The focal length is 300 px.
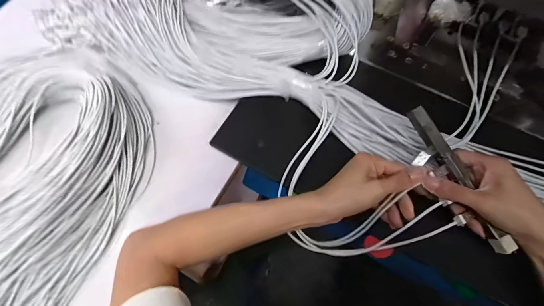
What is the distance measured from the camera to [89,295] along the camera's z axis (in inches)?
16.80

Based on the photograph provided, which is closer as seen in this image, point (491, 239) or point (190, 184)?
point (491, 239)

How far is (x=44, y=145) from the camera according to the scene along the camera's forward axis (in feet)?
1.65

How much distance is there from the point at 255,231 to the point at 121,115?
277mm

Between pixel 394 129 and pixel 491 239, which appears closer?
pixel 491 239

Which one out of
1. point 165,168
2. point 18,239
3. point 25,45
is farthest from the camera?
point 25,45

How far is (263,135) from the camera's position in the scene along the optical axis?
0.46m

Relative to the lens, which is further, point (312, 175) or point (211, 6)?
point (211, 6)

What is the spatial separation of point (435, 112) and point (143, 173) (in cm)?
48.5

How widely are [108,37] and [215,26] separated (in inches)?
7.78

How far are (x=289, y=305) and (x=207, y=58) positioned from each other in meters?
0.47

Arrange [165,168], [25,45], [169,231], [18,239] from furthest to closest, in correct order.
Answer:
[25,45] → [165,168] → [18,239] → [169,231]

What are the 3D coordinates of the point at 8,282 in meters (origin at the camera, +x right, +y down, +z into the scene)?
(-0.345, 0.169, 0.392)

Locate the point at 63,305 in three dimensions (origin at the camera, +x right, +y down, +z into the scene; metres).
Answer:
(-0.286, 0.210, 0.412)

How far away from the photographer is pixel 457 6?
14.16 inches

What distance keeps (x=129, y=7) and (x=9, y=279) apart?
465mm

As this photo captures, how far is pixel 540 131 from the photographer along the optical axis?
0.52 meters

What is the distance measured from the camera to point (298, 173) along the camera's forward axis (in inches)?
17.45

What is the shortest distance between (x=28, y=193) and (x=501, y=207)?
1.871 ft

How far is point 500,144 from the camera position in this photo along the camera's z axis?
48.1 cm

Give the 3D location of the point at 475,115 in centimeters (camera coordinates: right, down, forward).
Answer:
(30.8, -5.7, 45.3)

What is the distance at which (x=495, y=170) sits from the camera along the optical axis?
34.6 cm

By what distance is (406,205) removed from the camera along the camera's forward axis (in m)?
0.38
